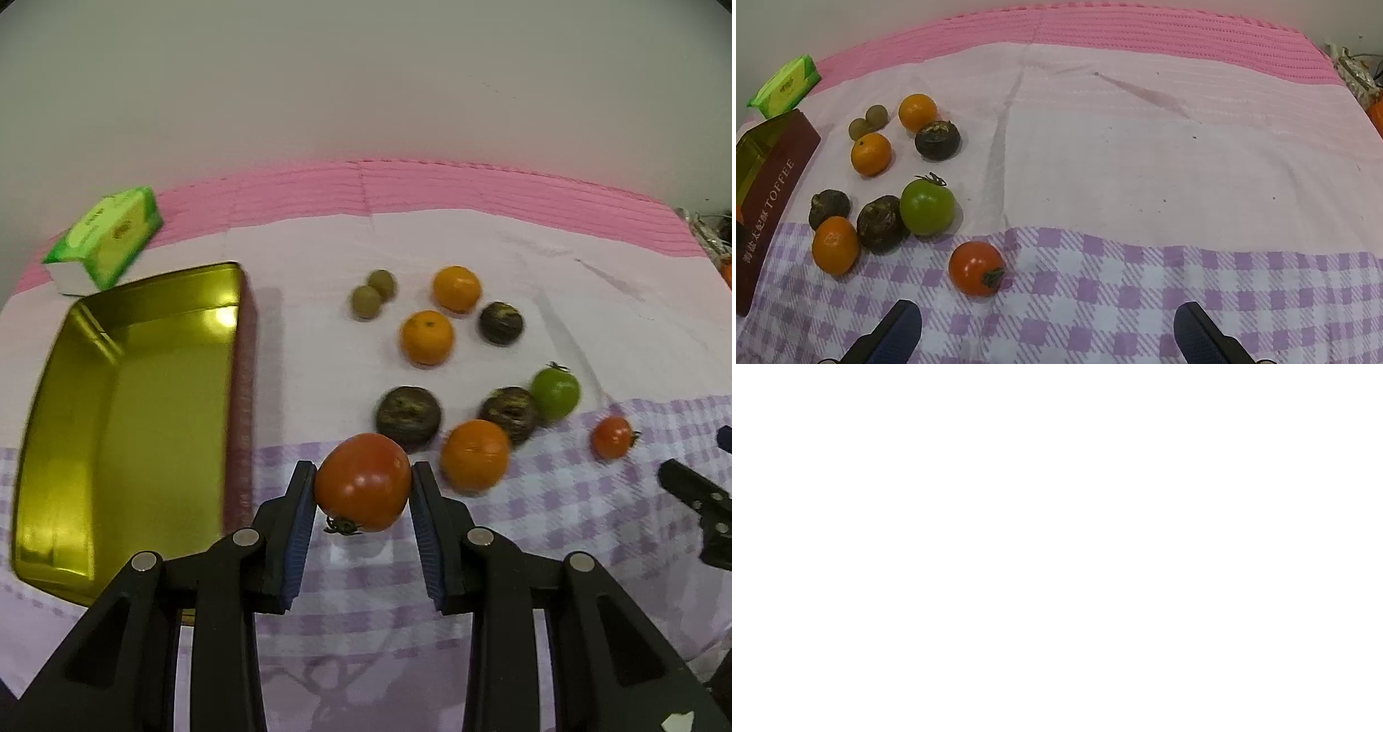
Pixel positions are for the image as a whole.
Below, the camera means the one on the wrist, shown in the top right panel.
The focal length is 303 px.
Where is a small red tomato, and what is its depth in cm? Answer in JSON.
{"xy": [975, 267], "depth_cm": 15.0}
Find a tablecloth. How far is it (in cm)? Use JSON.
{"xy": [1144, 177], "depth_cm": 19.3}
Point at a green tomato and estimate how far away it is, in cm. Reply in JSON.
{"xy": [926, 206], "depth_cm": 17.1}
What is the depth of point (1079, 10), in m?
0.350
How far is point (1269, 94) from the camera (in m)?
0.235
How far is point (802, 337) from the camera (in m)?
0.156
